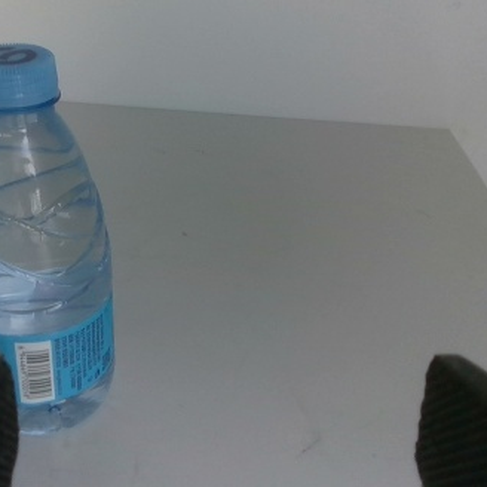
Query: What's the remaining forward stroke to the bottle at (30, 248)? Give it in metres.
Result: Approximately 0.126 metres.
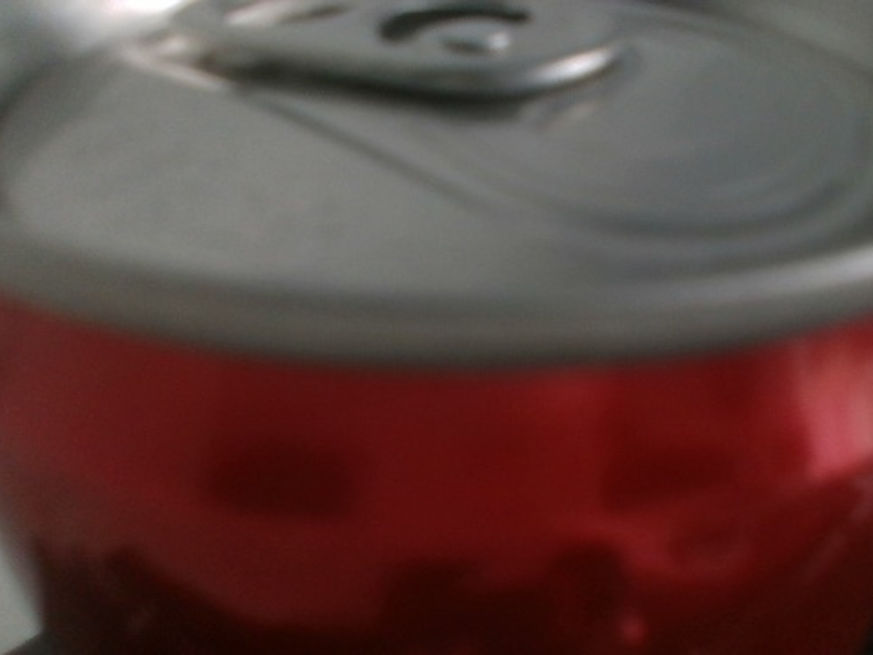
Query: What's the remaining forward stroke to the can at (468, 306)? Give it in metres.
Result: Approximately 0.173 metres.
